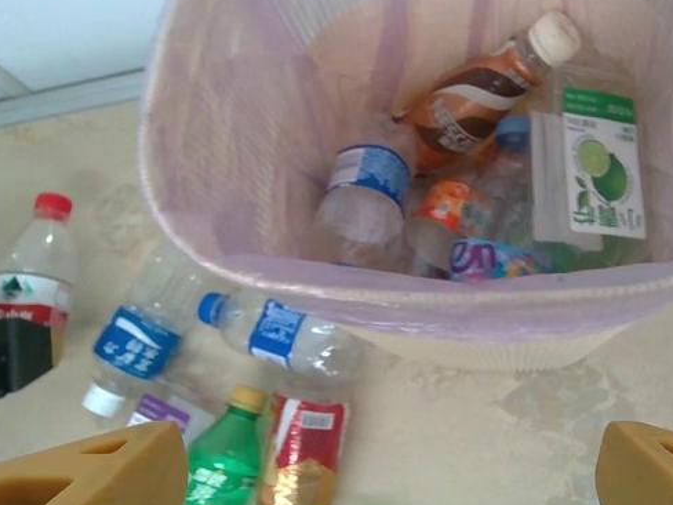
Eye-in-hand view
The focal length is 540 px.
Q: Should you shift left or right to be lined up with the white cap at 553,37? Reply in plain English.
A: Looks like right.
Q: How far does the arm still need to advance before the fingertips are even with the white cap at 553,37? Reply in plain English.
A: 29.7 cm ahead.
